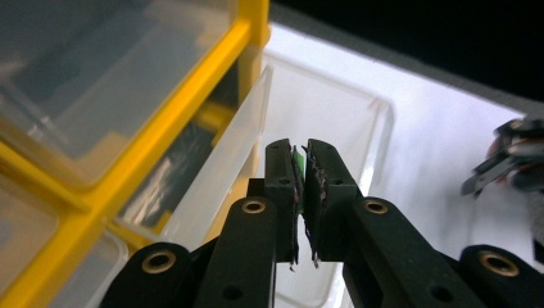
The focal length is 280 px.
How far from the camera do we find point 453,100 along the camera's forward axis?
1.441 ft

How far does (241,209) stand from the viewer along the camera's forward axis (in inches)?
2.88

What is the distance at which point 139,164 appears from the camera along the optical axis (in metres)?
0.107

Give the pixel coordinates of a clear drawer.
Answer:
(358, 116)

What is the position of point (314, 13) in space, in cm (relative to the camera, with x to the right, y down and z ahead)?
(20.7, -65.4, 129.0)

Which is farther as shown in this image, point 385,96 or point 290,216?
point 385,96

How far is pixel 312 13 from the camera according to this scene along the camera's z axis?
129.7cm

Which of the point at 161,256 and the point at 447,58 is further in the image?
the point at 447,58

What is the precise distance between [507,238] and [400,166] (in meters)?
0.146

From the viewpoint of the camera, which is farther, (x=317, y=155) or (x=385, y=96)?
(x=385, y=96)

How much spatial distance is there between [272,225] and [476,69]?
1.442 metres

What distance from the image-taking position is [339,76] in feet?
1.456

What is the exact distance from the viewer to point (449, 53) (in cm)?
115.3

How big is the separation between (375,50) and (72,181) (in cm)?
139.9

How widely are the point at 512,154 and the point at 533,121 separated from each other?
37 mm

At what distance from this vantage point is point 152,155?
0.113 metres

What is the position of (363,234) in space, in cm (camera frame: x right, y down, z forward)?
(2.2, 1.9, 6.6)

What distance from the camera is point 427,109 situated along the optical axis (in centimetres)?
42.5
